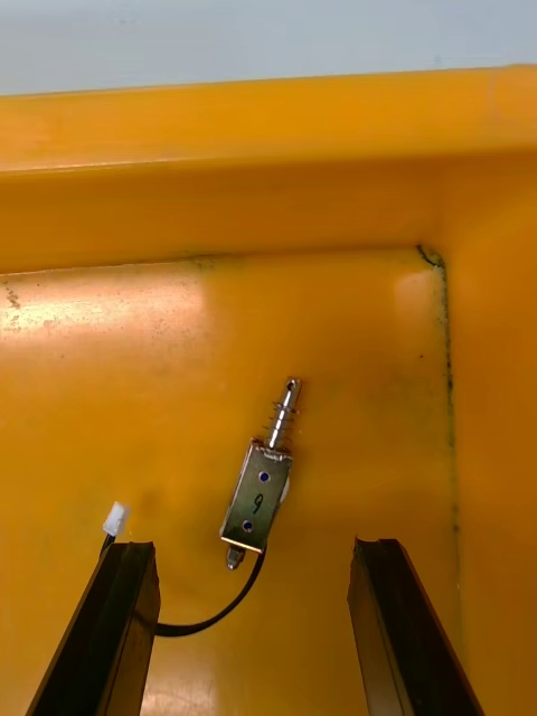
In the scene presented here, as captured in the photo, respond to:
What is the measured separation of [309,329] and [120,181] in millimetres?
80

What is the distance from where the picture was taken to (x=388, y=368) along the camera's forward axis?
0.147 m

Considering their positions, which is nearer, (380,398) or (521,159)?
(521,159)

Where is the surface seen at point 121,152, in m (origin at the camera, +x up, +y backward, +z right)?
(0.035, -0.079, -0.025)

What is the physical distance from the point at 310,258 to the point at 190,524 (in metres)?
0.097

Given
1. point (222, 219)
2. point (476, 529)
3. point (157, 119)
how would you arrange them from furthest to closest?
point (476, 529) > point (222, 219) > point (157, 119)

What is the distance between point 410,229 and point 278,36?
84 millimetres

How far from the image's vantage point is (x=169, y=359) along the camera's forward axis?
146 mm

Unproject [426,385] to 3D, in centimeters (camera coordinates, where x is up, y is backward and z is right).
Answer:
(-1.3, -14.7, 5.7)

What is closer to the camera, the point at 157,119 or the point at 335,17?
the point at 157,119

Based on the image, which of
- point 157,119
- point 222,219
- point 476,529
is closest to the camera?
point 157,119

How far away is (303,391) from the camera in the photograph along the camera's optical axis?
0.480 feet

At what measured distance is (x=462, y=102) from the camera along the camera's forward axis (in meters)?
0.080

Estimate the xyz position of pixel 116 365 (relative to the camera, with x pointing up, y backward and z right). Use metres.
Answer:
(-0.006, -0.145, -0.047)

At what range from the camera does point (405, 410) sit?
0.147 meters

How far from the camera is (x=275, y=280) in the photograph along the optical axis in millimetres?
146

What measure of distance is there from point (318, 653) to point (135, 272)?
142 mm

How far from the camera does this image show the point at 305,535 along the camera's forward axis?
146mm

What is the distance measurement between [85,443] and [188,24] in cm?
14.6

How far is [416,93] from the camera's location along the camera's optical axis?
0.262 ft

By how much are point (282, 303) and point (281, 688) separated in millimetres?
130

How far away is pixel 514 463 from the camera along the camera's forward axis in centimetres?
11.8
